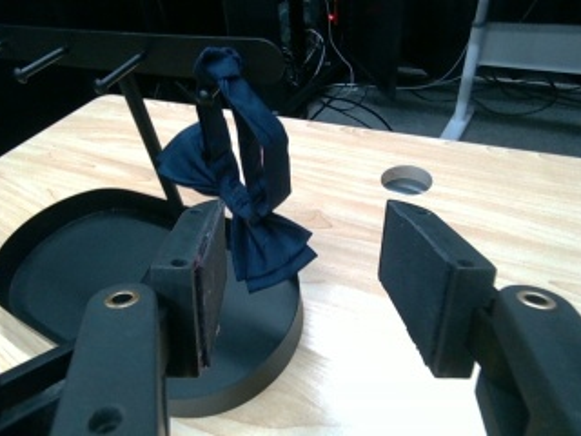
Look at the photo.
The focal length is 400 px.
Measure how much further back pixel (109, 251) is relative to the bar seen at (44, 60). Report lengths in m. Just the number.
0.132
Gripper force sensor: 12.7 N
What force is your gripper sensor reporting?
My gripper force sensor reads 12.7 N.
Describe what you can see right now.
Between my two black gripper fingers I see a light wood-grain table with a round hole in it, and a black stand with pegs and a tray base, from which a dark blue bow tie hangs, with cables on the floor behind.
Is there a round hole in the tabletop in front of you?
Yes, there is a round hole in the tabletop.
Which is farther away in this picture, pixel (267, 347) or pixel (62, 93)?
pixel (62, 93)
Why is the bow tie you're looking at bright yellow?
The bow tie isn't yellow; it is dark blue.
